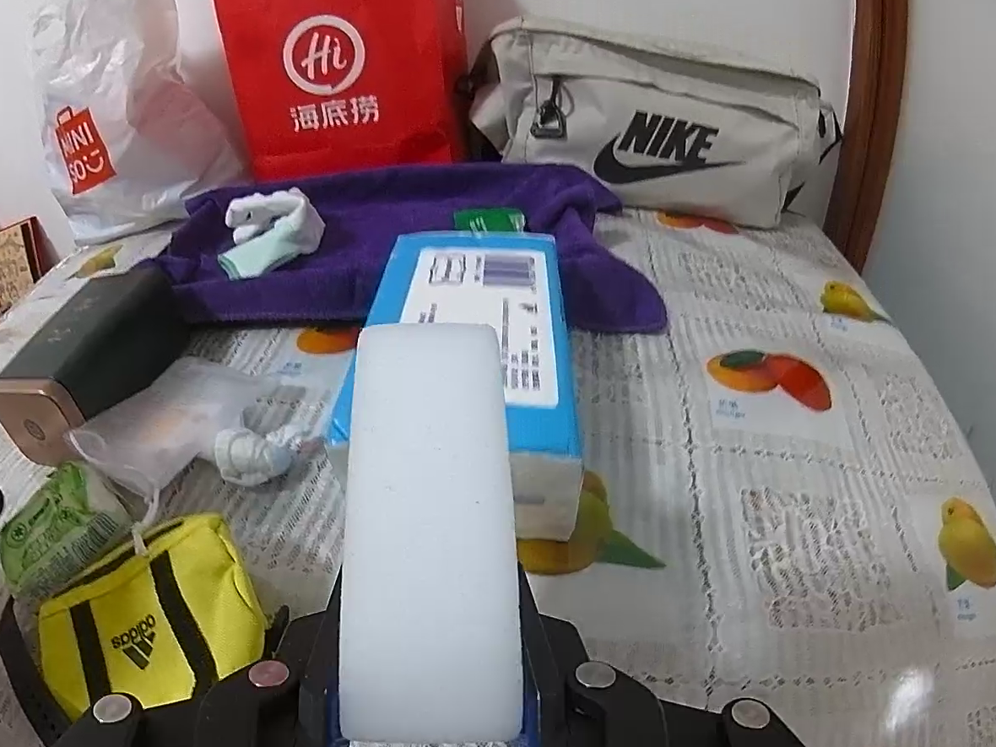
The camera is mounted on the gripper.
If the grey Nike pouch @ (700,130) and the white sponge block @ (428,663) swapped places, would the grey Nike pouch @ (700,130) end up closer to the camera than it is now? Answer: yes
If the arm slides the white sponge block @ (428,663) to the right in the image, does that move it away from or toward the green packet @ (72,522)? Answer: away from
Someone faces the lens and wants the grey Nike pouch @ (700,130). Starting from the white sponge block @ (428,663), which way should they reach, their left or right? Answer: left
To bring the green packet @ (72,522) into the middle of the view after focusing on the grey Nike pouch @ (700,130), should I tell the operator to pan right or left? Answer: left
